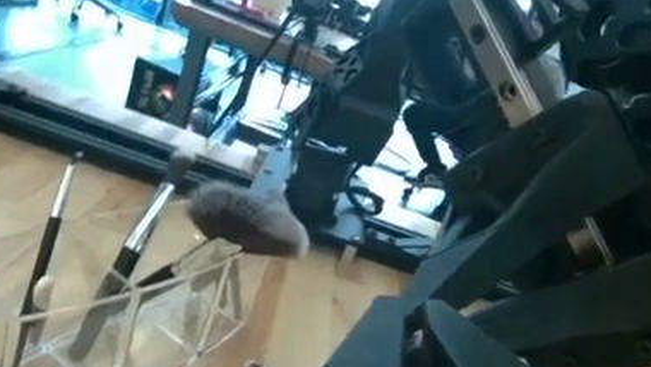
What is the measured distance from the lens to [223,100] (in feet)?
8.740

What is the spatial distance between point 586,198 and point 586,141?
0.015 m

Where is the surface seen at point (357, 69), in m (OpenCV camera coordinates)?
(0.030, -0.103, 0.515)

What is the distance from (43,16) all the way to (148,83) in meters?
2.310

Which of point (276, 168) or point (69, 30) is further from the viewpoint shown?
point (69, 30)

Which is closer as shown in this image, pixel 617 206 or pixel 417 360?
pixel 417 360

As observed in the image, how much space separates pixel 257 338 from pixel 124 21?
4.217 meters

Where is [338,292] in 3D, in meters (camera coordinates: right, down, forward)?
(0.012, 0.099, 0.496)

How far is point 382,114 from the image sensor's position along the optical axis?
1.689 feet

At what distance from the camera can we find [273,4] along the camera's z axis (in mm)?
2084

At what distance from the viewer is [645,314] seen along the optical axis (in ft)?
0.427

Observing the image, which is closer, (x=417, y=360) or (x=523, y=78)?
(x=417, y=360)

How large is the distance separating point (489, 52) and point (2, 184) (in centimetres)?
44.4

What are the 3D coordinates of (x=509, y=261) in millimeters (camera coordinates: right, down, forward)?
(45, 19, 131)

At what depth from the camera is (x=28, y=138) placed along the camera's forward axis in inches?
22.12

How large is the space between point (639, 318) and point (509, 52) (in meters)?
0.085

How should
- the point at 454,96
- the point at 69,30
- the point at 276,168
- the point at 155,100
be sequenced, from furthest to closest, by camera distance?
the point at 69,30, the point at 155,100, the point at 276,168, the point at 454,96

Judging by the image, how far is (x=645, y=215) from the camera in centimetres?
14.6

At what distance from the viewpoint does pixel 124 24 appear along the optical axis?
4.176m

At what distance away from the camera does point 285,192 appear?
0.581 m

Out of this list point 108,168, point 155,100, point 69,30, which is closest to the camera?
point 108,168

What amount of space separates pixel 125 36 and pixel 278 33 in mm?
2708

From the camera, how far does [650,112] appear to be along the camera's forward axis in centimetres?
14.9
